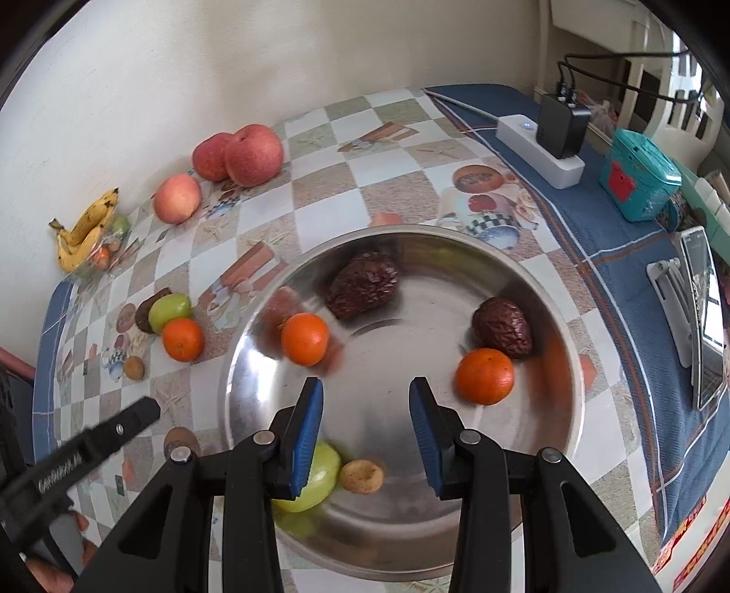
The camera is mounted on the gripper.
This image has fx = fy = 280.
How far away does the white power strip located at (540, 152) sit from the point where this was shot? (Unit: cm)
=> 22.2 cm.
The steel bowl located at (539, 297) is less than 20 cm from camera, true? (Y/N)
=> Y.
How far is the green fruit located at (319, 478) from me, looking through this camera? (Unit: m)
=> 0.141 m.
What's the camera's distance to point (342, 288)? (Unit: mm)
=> 192 mm.
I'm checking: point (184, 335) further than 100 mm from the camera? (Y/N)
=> Y.
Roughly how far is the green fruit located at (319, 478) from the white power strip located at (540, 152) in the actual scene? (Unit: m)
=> 0.355 m.
